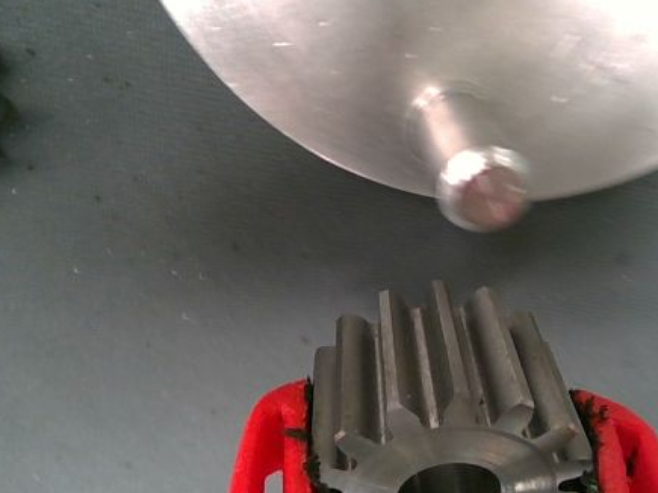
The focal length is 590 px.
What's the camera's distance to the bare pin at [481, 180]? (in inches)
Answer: 3.4 in
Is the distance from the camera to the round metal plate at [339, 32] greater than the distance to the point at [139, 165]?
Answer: no
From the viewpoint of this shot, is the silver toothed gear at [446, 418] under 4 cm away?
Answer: no
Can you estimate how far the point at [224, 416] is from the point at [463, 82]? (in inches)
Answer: 4.3 in
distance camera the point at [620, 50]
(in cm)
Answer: 10.4 cm
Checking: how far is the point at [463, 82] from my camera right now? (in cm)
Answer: 10.5 cm
